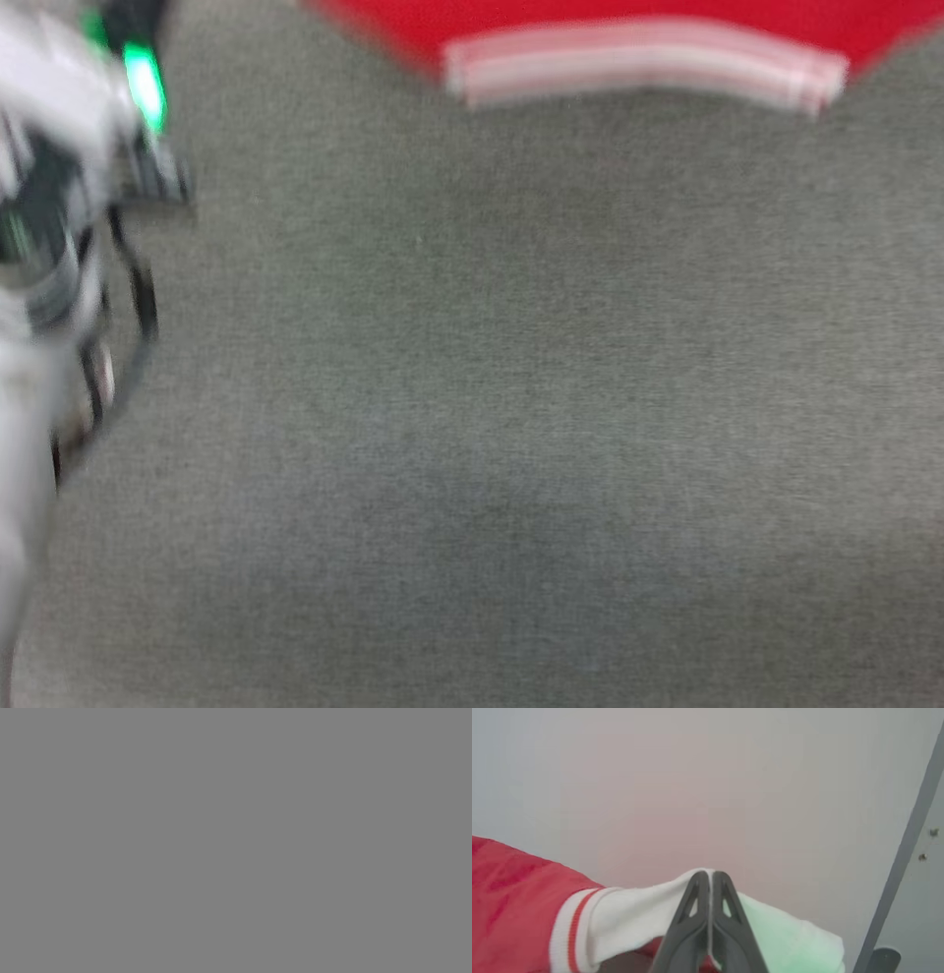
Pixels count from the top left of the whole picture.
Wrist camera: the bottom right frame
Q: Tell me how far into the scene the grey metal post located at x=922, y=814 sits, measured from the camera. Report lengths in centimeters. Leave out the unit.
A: 35.4
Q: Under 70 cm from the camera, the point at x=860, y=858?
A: Yep.
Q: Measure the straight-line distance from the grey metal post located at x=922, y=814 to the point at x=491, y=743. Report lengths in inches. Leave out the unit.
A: 24.6
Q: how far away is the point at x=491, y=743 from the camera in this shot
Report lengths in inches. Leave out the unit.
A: 17.1
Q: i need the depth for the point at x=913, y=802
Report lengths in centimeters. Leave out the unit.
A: 34.6
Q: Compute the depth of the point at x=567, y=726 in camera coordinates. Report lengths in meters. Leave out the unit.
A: 0.379
